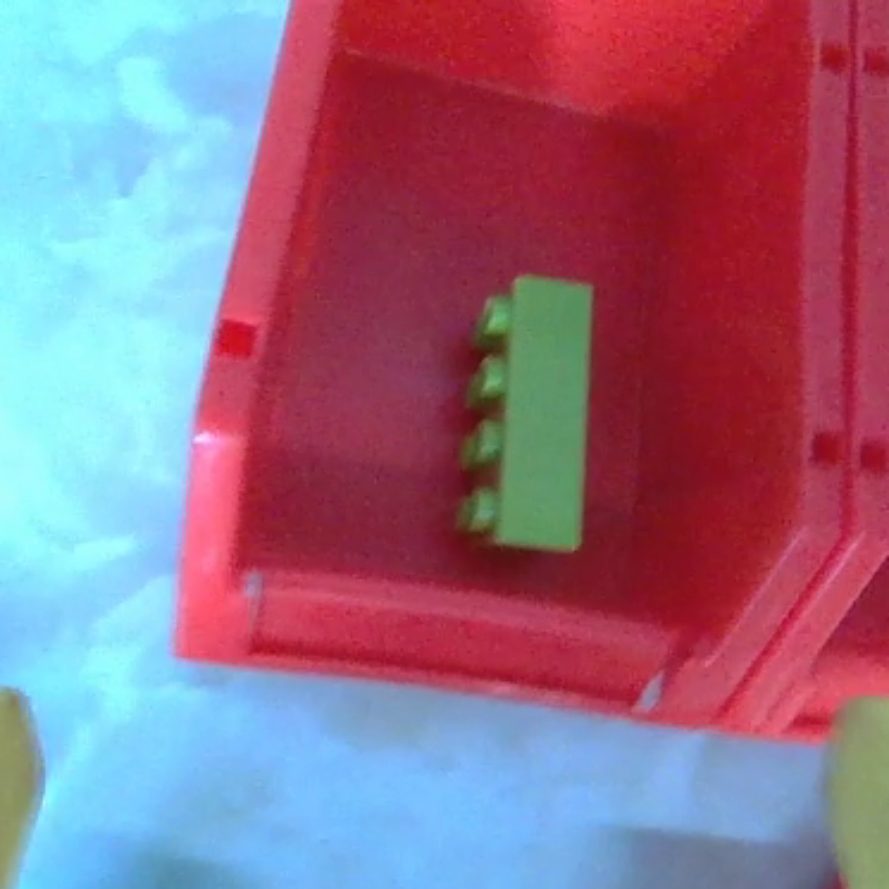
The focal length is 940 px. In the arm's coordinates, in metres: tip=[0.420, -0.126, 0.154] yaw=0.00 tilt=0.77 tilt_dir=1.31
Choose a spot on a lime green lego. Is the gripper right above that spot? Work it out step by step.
Lime green lego: pixel (525, 449)
Where the gripper would land: (287, 697)
Offset right in the picture ≈ 0.048 m
Offset up in the picture ≈ 0.056 m
Picture right, in the arm's axes = (cos(yaw), sin(yaw)) = (cos(0.00), sin(0.00)) = (1.000, 0.000)
Picture up, in the arm's axes = (-sin(yaw), cos(yaw)) = (0.000, 1.000)
Move = offset right * picture right + offset up * picture up = 0.048 * (1.000, 0.000) + 0.056 * (0.000, 1.000) = (0.048, 0.056) m
Target = tip + move = (0.420, -0.126) + (0.048, 0.056) = (0.468, -0.070) m
Length of the move = sqrt(0.048^2 + 0.056^2) = 0.074 m
Lined up (within 0.02 m)? 0.074 >= 0.02, so no
